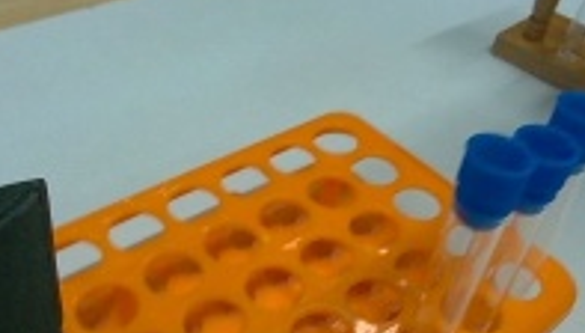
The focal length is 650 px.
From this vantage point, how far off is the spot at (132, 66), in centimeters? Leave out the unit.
37.8
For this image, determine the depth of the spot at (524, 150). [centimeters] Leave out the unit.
14.8
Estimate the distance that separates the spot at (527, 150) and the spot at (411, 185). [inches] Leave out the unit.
3.8
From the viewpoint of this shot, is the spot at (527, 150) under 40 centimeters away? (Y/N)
Y
